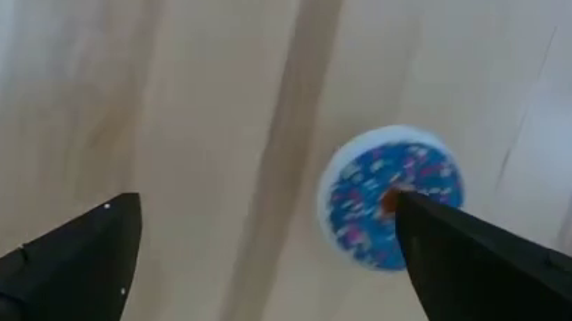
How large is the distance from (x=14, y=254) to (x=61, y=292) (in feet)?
0.037

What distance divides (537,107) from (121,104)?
0.145 meters

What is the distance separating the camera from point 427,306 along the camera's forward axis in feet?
0.325

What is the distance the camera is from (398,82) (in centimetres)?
15.8

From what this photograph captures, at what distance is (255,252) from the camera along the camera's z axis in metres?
0.164

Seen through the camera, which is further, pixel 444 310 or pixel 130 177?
pixel 130 177

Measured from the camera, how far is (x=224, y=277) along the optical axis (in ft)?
0.541

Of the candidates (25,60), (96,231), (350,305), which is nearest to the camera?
(96,231)

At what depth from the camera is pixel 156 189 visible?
152mm

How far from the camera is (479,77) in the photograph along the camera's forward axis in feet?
0.535

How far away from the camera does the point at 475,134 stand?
0.168 metres

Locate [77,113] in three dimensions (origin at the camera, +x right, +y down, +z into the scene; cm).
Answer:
(-6.9, -1.5, 14.1)

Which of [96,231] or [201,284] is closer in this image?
[96,231]

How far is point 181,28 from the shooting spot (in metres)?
0.140

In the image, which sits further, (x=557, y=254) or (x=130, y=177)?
(x=130, y=177)

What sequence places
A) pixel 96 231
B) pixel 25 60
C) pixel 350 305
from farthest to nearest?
1. pixel 350 305
2. pixel 25 60
3. pixel 96 231

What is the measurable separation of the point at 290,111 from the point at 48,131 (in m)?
0.081

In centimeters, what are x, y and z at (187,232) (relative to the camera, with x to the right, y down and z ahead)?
(-3.5, 2.6, 15.8)

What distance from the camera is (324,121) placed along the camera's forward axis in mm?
157

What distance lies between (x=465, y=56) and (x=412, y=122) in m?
0.029

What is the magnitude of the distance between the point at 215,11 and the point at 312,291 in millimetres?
106

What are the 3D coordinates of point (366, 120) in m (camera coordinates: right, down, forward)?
(0.027, -0.014, 0.159)

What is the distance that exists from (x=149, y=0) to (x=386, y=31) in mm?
78
